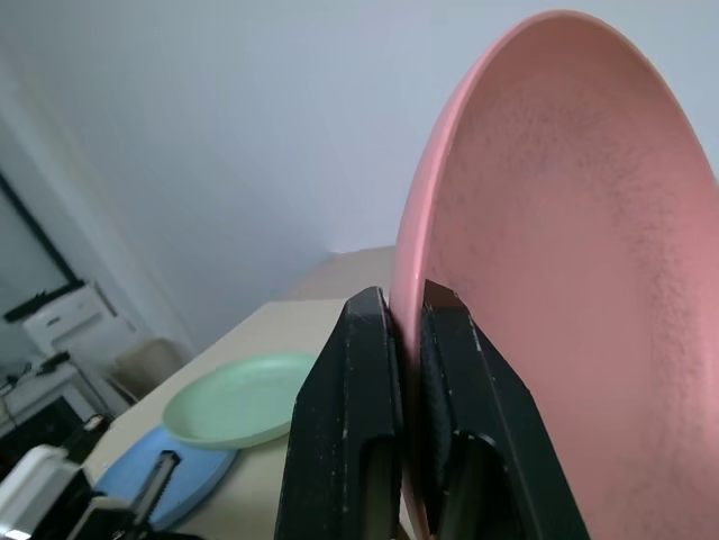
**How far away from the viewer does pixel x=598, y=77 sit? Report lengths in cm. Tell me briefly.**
Around 15.1 centimeters.

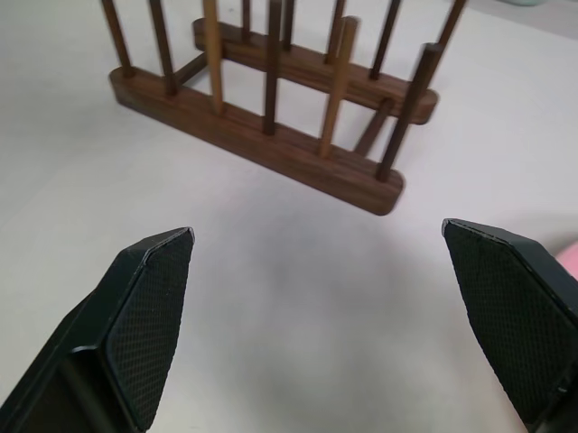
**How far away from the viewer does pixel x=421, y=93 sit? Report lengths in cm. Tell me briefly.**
Around 16.3 centimeters.

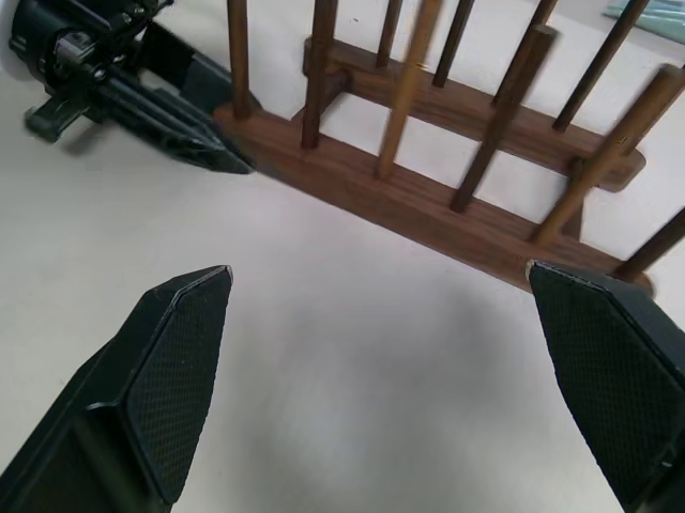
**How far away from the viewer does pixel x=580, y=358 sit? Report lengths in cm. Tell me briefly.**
Around 8.1 centimeters.

